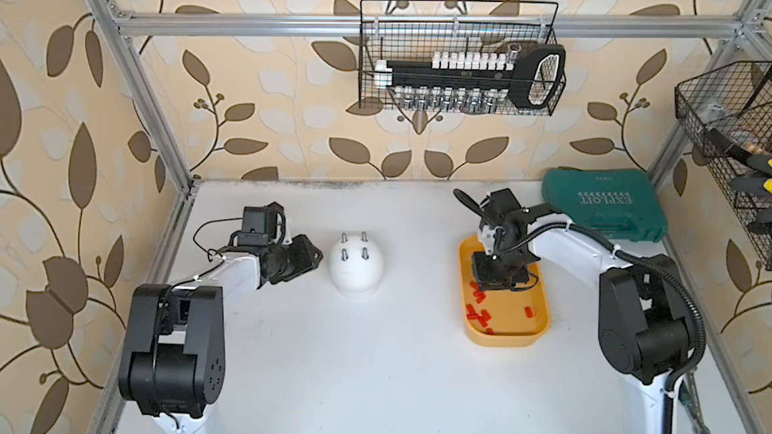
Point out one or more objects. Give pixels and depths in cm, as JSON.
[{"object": "socket set rail black", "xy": [486, 80], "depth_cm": 84.8}]
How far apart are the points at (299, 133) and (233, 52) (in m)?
0.233
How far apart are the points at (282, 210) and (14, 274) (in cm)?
42.5
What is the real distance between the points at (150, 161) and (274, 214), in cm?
48.2
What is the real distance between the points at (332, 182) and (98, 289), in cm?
56.2
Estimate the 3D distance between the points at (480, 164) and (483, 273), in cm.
39.9
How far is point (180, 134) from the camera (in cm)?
116.2
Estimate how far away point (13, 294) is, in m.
0.719
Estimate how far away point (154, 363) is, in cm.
47.5
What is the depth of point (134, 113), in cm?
106.5
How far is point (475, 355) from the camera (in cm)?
94.4
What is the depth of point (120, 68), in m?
0.990
